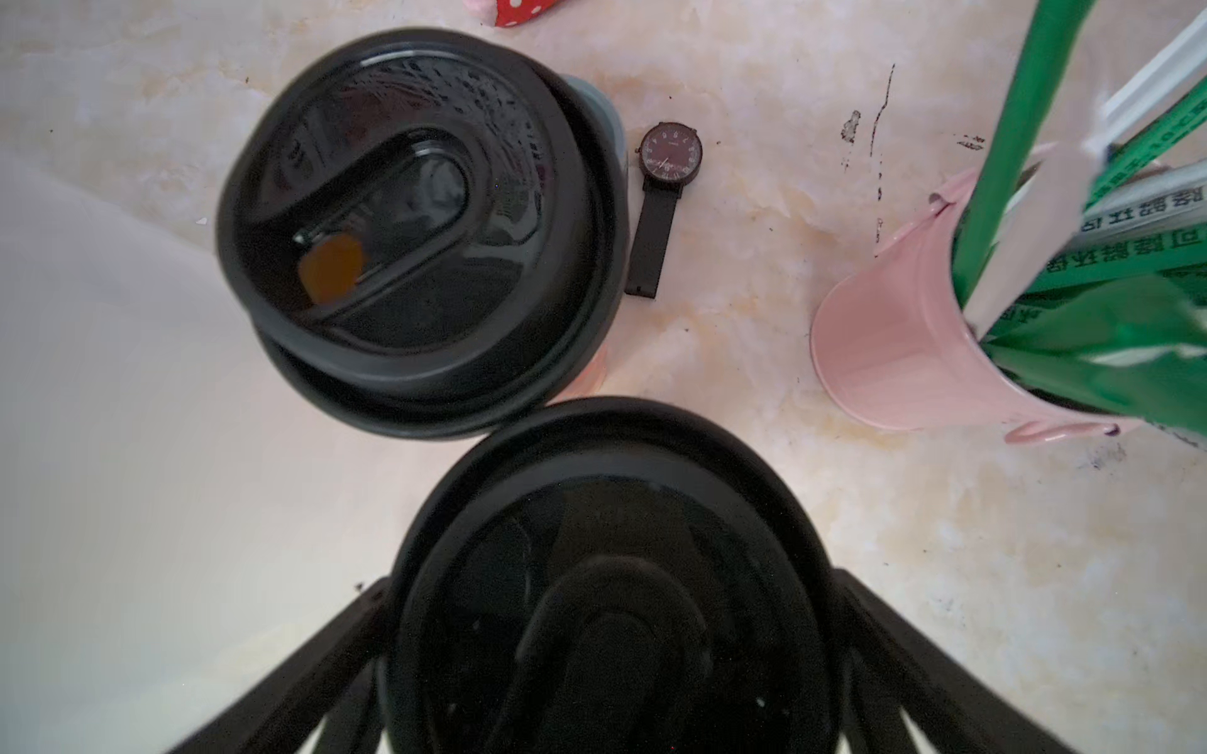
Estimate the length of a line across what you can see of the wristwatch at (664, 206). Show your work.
Real size: about 10.2 cm
Edge pixels: (657, 287), (672, 123)
Size in pixels = sqrt((672 - 657)^2 + (287 - 123)^2) = 165 px
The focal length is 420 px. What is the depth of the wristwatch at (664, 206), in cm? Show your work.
Depth = focal length * real size / size in pixels = 420 * 10.2 / 165 = 26.0 cm
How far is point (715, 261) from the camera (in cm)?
26.9
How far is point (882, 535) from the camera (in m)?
0.24
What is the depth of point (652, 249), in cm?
27.0
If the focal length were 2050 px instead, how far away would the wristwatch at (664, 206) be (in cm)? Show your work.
Depth = focal length * real size / size in pixels = 2050 * 10.2 / 165 = 126.7 cm
